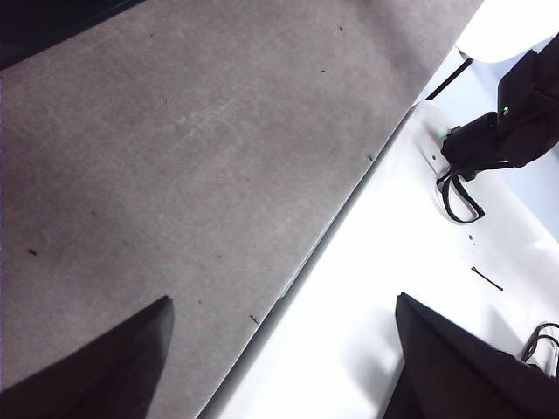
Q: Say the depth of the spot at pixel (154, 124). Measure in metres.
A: Approximately 0.311 m
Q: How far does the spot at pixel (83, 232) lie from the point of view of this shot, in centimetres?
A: Approximately 26.5 cm
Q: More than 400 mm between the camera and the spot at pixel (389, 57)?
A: Yes
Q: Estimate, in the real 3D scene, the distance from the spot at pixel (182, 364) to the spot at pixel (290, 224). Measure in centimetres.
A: Approximately 14.2 cm
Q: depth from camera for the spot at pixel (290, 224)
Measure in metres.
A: Approximately 0.352 m
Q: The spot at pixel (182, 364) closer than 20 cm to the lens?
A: No
